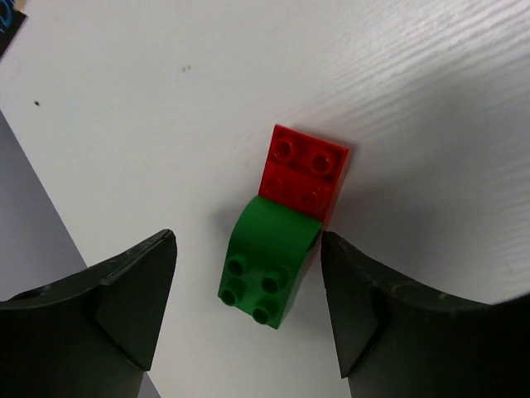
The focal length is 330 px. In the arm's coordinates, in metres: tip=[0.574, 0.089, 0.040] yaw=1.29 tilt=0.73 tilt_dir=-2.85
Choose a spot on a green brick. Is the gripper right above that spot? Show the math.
Green brick: pixel (267, 269)
Going straight down, the gripper lands at: (247, 238)
Error right in the image: about 0.018 m
Error up in the image: about -0.004 m
Image right, in the arm's axes = (cos(yaw), sin(yaw)) = (cos(1.29), sin(1.29)) = (0.277, 0.961)
Image up, in the arm's axes = (-sin(yaw), cos(yaw)) = (-0.961, 0.277)
Move = error right * image right + error up * image up = 0.018 * (0.277, 0.961) + (-0.004) * (-0.961, 0.277) = (0.009, 0.016) m
Goal = tip + move = (0.574, 0.089) + (0.009, 0.016) = (0.583, 0.105) m
Length of the move = sqrt(0.009^2 + 0.016^2) = 0.018 m
Lined up (within 0.02 m)? 0.018 < 0.02, so yes
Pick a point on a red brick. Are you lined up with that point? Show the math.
Red brick: pixel (305, 172)
Going straight down, the gripper lands at: (247, 238)
Error right in the image: about 0.026 m
Error up in the image: about 0.033 m
Image right, in the arm's axes = (cos(yaw), sin(yaw)) = (cos(1.29), sin(1.29)) = (0.277, 0.961)
Image up, in the arm's axes = (-sin(yaw), cos(yaw)) = (-0.961, 0.277)
Move = error right * image right + error up * image up = 0.026 * (0.277, 0.961) + 0.033 * (-0.961, 0.277) = (-0.025, 0.034) m
Goal = tip + move = (0.574, 0.089) + (-0.025, 0.034) = (0.549, 0.123) m
Length of the move = sqrt((-0.025)^2 + 0.034^2) = 0.042 m
Lined up (within 0.02 m)? 0.042 >= 0.02, so no
